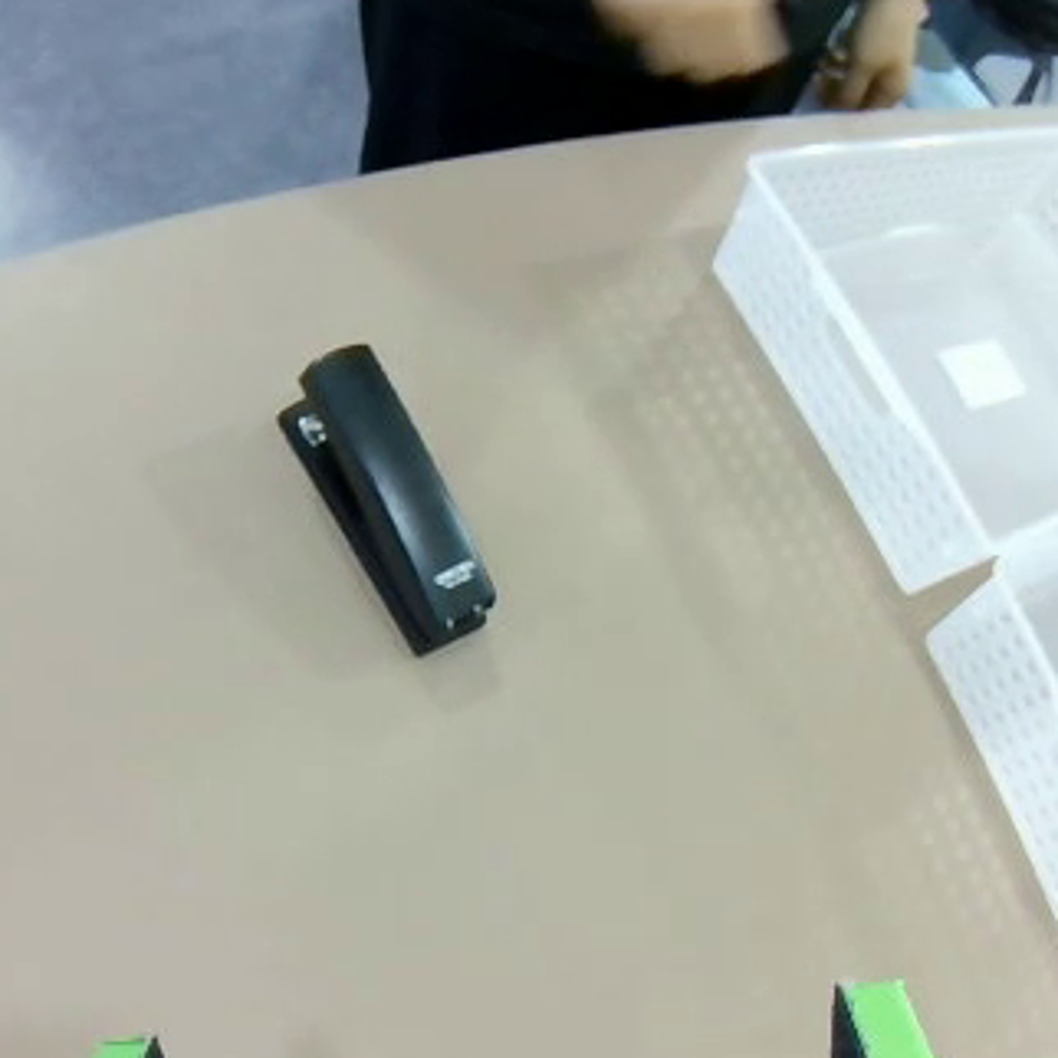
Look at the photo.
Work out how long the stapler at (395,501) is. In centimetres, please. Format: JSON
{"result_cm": 11.9}
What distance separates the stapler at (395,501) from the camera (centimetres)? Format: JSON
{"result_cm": 43.5}
